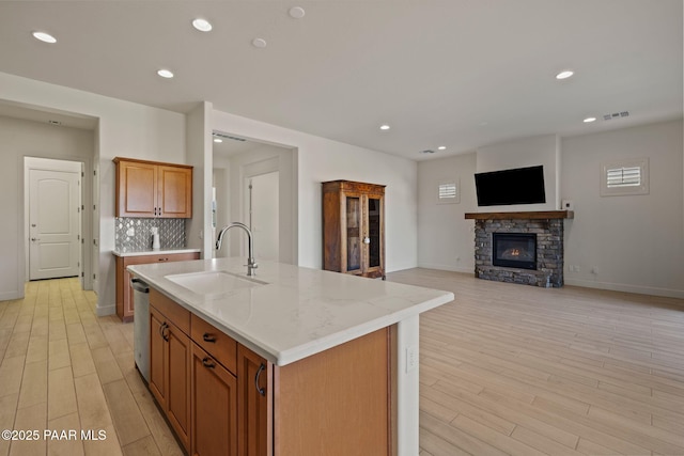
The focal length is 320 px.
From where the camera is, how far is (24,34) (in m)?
2.64

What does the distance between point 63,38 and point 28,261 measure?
560cm

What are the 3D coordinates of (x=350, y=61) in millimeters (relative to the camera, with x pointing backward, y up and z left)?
(-3102, 1631, -78)

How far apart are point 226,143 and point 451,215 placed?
17.2ft

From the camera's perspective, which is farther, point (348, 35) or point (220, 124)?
point (220, 124)

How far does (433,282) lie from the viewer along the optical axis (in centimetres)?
609

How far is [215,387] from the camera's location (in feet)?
4.11

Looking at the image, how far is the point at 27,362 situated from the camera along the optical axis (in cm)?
262

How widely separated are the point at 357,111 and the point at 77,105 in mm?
3425

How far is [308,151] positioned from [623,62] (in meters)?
4.30

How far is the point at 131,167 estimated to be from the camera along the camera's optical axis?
12.9 feet

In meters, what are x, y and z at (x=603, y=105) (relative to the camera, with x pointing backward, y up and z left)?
(-4.26, 1.65, -3.51)

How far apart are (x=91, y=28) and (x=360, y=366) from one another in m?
3.29

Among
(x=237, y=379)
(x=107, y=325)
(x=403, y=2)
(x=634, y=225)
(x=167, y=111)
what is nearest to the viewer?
(x=237, y=379)

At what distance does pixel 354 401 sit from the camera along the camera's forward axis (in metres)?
1.18

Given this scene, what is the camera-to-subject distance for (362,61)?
3105mm

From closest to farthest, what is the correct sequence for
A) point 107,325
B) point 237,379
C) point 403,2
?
point 237,379 → point 403,2 → point 107,325

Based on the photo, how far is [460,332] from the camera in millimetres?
3373

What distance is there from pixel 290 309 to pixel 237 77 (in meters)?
3.07

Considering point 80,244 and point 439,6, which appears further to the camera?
point 80,244

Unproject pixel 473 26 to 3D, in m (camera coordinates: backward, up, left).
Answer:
(-2.55, 1.63, -1.06)

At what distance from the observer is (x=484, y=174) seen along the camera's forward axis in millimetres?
6488

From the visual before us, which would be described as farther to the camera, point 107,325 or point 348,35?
point 107,325
